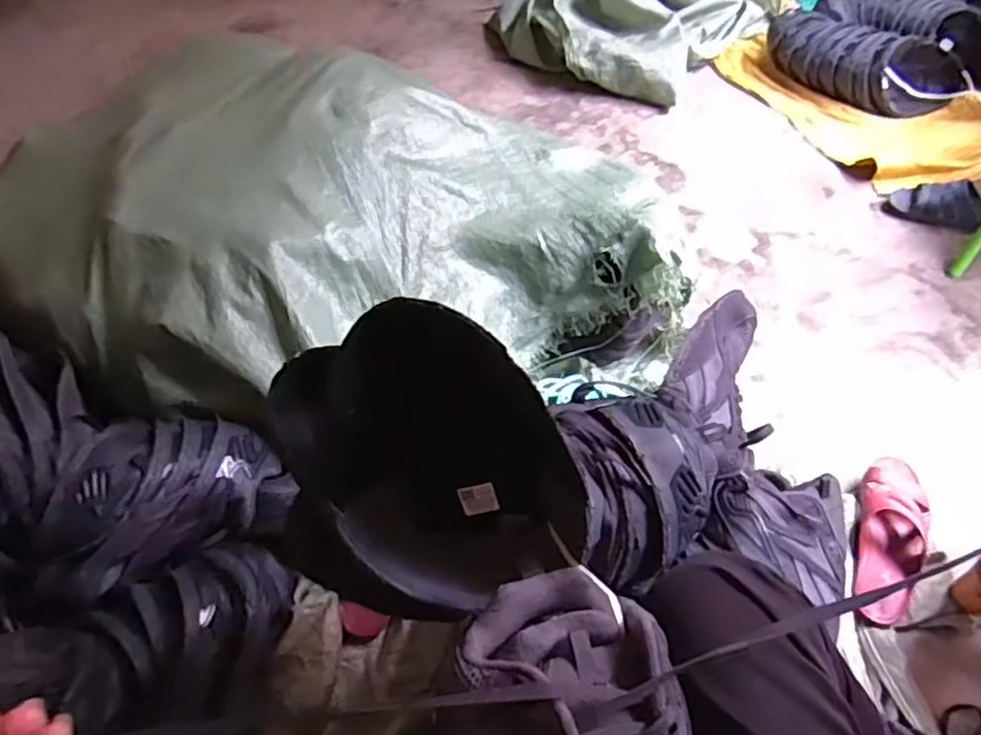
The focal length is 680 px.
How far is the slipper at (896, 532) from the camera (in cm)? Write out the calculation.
Edge pixels: (894, 457), (891, 626)
Real span across the view ≈ 21.9 cm
Span in pixels = sqrt((894 - 891)^2 + (626 - 457)^2) = 169 px
Depth = focal length * real span / span in pixels = 680 * 21.9 / 169 = 88.1 cm
